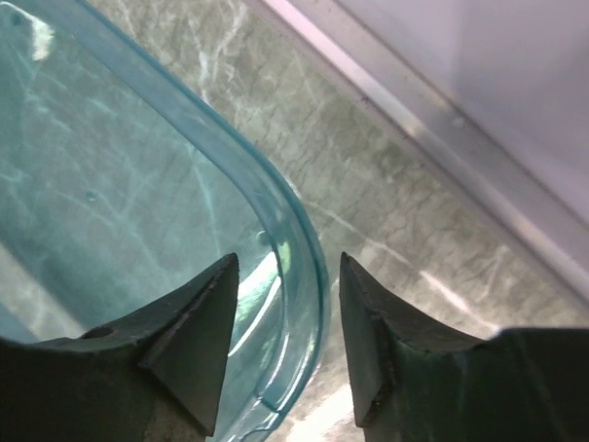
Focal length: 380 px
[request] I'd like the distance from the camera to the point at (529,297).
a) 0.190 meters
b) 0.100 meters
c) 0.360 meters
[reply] a)
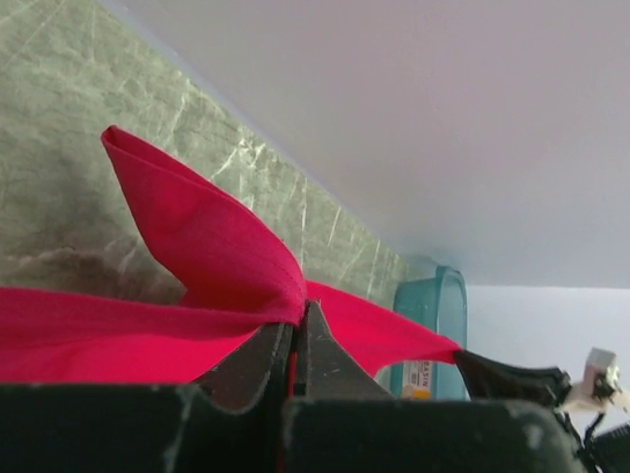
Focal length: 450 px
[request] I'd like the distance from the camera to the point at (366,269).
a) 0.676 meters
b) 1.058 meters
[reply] a)
